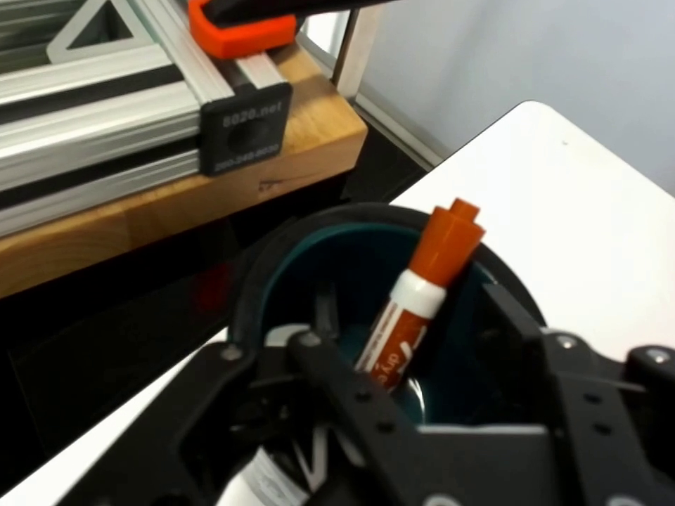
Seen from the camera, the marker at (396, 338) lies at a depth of 17 cm.
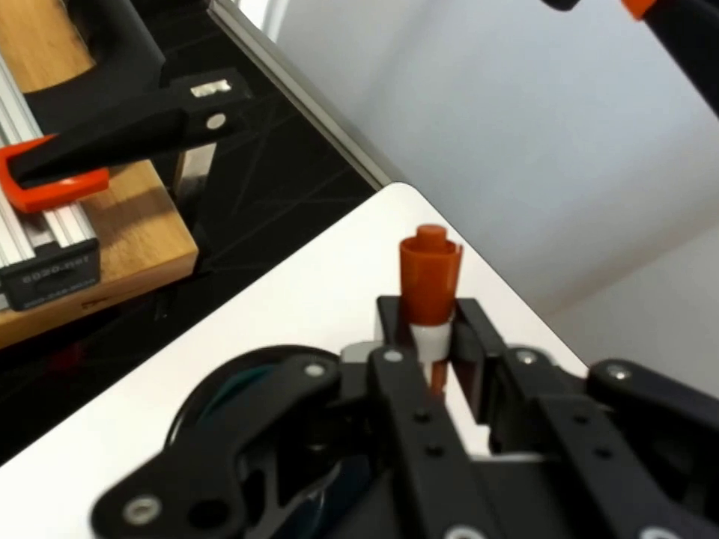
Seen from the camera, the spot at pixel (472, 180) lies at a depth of 127 cm.
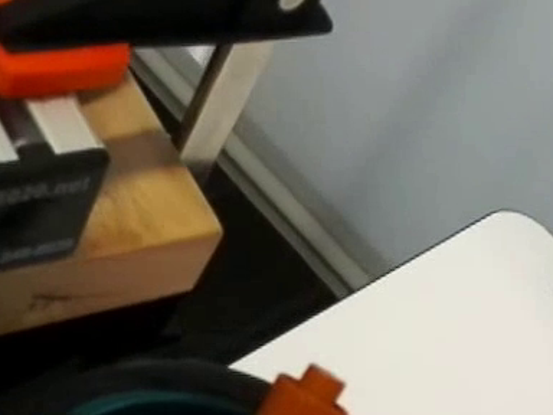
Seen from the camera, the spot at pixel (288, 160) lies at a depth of 155 cm.
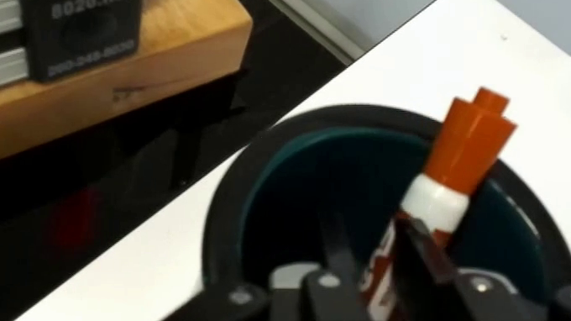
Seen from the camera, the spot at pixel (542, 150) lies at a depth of 33 cm.
